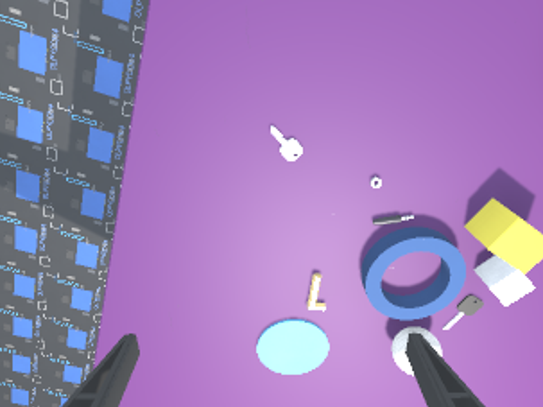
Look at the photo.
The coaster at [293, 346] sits 477 mm from the camera.
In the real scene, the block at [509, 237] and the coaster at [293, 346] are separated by 276 mm, point to point.
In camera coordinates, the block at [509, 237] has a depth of 365 mm.
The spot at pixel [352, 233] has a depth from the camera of 418 mm.
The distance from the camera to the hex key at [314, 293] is 438 mm.
